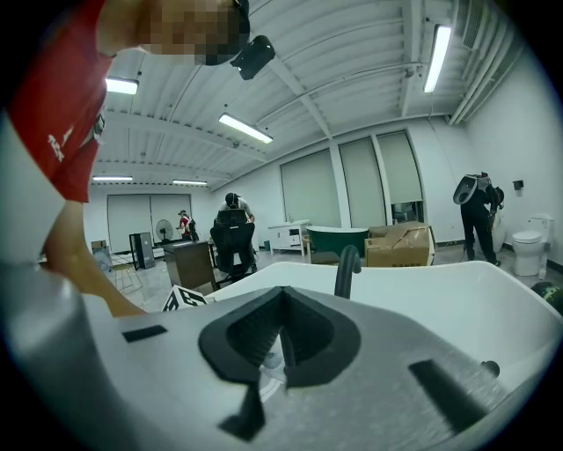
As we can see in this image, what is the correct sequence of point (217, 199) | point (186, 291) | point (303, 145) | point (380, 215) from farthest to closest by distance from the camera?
point (217, 199) > point (303, 145) > point (380, 215) > point (186, 291)

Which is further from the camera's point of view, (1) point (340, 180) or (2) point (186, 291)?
(1) point (340, 180)

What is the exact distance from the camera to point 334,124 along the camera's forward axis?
2.628 m

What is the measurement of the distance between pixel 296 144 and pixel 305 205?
5.740 feet

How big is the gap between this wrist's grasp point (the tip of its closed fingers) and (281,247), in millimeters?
3460

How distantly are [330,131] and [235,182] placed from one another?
397.7 centimetres

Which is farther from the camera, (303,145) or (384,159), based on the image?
(303,145)

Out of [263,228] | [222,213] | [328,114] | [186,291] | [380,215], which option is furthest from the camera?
[263,228]

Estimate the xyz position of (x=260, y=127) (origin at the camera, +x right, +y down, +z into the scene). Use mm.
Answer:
(-482, -2129, 2599)

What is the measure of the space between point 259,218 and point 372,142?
12.977ft

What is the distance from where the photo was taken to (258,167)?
4.433 m

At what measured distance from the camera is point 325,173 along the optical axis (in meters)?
3.305

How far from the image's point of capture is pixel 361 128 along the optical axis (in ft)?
8.286

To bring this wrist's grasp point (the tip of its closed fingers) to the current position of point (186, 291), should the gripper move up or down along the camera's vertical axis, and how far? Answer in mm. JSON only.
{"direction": "down", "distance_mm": 65}

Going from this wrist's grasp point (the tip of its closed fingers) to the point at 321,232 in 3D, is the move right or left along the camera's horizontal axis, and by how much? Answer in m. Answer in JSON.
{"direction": "right", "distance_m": 0.802}

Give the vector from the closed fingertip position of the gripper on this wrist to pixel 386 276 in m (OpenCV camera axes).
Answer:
(0.600, 0.255, 0.504)

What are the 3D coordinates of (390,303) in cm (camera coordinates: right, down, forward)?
(58.1, 43.9, 53.2)

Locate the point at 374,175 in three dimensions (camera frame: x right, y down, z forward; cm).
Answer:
(212.3, -106.9, 262.0)

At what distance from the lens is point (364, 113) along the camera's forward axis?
2.122 meters

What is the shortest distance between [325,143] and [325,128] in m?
0.641

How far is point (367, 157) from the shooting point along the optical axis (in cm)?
265.4

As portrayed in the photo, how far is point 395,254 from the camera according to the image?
50.10 inches

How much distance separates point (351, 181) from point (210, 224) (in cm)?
593.4

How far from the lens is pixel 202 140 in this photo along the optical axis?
7.685 feet

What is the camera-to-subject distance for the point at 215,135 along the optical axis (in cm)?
253.2

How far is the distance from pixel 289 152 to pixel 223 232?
3.081 meters

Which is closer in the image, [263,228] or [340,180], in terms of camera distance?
[340,180]
